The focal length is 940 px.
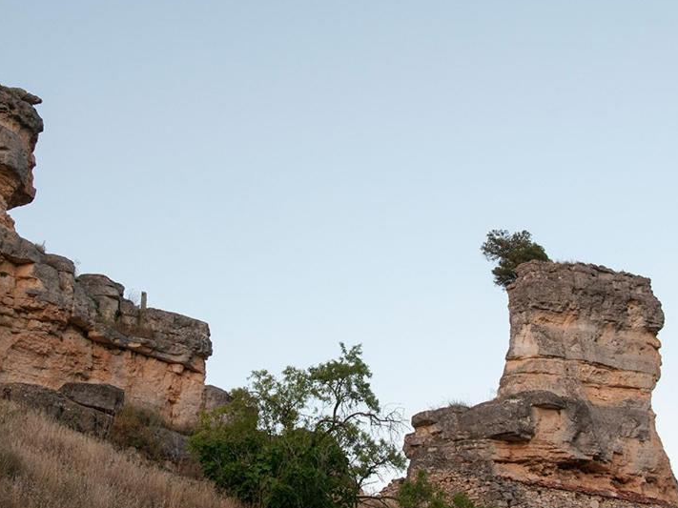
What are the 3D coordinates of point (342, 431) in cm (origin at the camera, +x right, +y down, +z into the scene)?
(6, 270, 1438)

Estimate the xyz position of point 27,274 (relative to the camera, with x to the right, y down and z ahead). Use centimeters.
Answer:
(-616, 40, 1862)

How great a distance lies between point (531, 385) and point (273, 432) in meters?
9.25

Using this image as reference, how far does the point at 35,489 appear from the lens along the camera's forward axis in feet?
33.4

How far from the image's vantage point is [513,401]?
68.7 ft

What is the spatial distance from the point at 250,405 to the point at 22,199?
26.6 feet

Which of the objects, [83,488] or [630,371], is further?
[630,371]

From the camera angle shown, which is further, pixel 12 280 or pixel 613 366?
pixel 613 366

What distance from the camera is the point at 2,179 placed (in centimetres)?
1916

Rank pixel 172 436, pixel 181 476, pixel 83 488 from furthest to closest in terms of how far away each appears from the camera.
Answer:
1. pixel 172 436
2. pixel 181 476
3. pixel 83 488

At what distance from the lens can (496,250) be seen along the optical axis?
29.0 m

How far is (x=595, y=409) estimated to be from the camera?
881 inches

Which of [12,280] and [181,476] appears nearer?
[181,476]

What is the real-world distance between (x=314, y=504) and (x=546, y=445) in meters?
9.11

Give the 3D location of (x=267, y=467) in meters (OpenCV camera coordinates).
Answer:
(-1.03, 3.08, 13.63)

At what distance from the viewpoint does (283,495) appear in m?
13.1

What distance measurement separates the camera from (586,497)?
20.6 meters

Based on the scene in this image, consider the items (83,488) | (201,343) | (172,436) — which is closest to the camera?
(83,488)

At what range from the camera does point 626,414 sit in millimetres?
22676

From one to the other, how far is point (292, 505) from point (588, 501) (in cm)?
980

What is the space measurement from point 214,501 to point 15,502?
3.91 meters

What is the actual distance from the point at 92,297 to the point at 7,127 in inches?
157

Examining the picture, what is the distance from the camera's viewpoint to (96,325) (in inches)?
773
